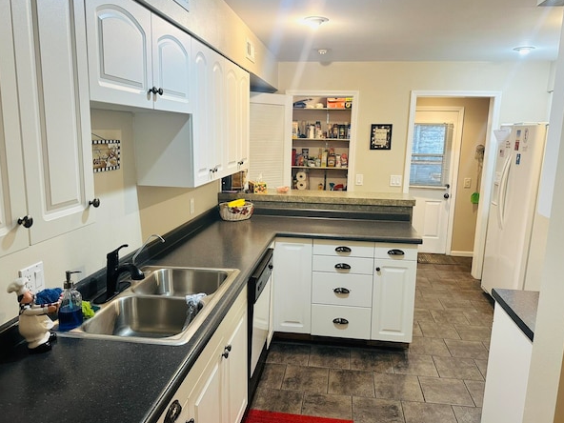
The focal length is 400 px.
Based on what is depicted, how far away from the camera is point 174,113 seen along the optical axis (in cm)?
200

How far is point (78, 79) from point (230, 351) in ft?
4.12

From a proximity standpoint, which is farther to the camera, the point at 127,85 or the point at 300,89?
the point at 300,89

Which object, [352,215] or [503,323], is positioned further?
[352,215]

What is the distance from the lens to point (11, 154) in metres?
0.89

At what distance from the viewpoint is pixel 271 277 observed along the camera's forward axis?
285cm

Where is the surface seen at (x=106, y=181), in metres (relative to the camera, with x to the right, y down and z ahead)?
(-0.80, -0.14, 1.83)

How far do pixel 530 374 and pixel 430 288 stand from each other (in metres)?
3.28

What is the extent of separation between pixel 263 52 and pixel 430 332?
2872mm

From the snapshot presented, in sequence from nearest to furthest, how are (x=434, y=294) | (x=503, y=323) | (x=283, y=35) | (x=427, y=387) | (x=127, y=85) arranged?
(x=127, y=85), (x=503, y=323), (x=427, y=387), (x=283, y=35), (x=434, y=294)

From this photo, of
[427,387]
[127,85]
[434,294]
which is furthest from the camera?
[434,294]

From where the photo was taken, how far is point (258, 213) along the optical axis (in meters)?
3.54

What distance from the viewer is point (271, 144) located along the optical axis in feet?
14.4

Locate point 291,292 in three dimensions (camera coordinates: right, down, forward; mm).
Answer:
(69, 616, 3053)

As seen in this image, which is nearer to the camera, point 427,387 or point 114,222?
point 114,222

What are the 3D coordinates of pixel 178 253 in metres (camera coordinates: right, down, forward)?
(-0.61, 0.25, 2.38)

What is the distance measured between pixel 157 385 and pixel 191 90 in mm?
1389

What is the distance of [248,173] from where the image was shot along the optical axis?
4214 millimetres

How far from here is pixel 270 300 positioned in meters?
2.78

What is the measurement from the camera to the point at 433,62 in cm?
435

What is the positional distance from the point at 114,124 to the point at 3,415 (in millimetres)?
1249

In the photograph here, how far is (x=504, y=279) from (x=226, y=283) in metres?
3.00

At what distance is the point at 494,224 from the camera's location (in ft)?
13.3
